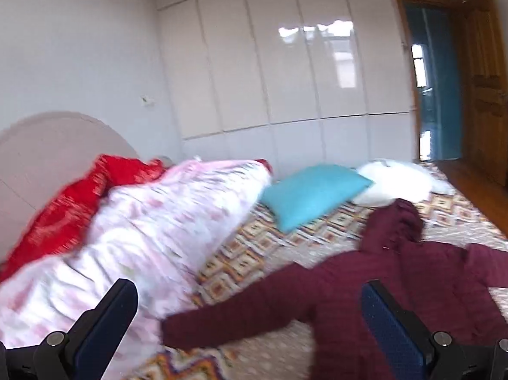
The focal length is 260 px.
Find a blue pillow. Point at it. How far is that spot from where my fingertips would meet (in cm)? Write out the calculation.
Where the fingertips would meet: at (248, 274), depth ≈ 13.1 cm
Blue pillow: at (319, 189), depth ≈ 101.0 cm
Ahead = object depth - fingertip depth = 101.0 - 13.1 = 87.9 cm
Right of the fingertips ≈ 27.4 cm
Down from the fingertips ≈ -9.8 cm
Total distance = √(ahead² + right² + down²) = √(87.9² + 27.4² + (-9.8)²) = 92.6 cm
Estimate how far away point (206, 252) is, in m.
0.836
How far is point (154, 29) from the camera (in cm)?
185.8
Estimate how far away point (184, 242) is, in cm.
77.1
